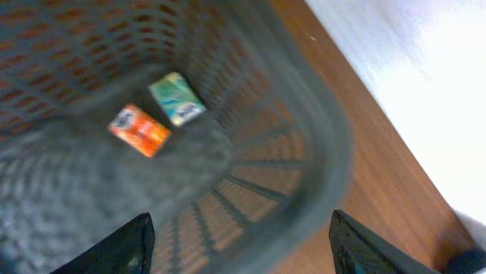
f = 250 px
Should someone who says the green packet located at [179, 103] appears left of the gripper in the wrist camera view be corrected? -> no
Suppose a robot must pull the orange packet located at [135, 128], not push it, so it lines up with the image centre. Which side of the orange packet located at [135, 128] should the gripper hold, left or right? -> right
